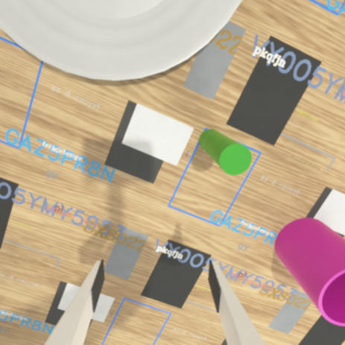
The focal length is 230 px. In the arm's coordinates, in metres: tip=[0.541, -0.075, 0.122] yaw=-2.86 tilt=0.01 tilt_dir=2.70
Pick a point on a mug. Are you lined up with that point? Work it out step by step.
Mug: at (327, 261)
Where the gripper would land: (156, 199)
Gap right in the picture ≈ 0.161 m
Gap up in the picture ≈ -0.032 m
Picture right, in the arm's axes = (cos(yaw), sin(yaw)) = (cos(-2.86), sin(-2.86)) = (-0.961, -0.278)
Picture up, in the arm's axes = (-sin(yaw), cos(yaw)) = (0.278, -0.961)
Move = gap right × picture right + gap up × picture up = 0.161 × (-0.961, -0.278) + (-0.032) × (0.278, -0.961) = (-0.164, -0.014) m
Target = tip + move = (0.541, -0.075) + (-0.164, -0.014) = (0.377, -0.089) m
Distance to move = √((-0.164)² + (-0.014)²) = 0.165 m
Lined up (within 0.02 m)? 0.165 ≥ 0.02, so no
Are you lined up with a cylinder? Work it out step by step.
Cylinder: at (226, 152)
Where the gripper would land: (156, 199)
Gap right in the picture ≈ 0.050 m
Gap up in the picture ≈ 0.077 m
Picture right, in the arm's axes = (cos(yaw), sin(yaw)) = (cos(-2.86), sin(-2.86)) = (-0.961, -0.278)
Picture up, in the arm's axes = (-sin(yaw), cos(yaw)) = (0.278, -0.961)
Move = gap right × picture right + gap up × picture up = 0.050 × (-0.961, -0.278) + 0.077 × (0.278, -0.961) = (-0.027, -0.088) m
Target = tip + move = (0.541, -0.075) + (-0.027, -0.088) = (0.514, -0.163) m
Distance to move = √((-0.027)² + (-0.088)²) = 0.092 m
Lined up (within 0.02 m)? 0.092 ≥ 0.02, so no
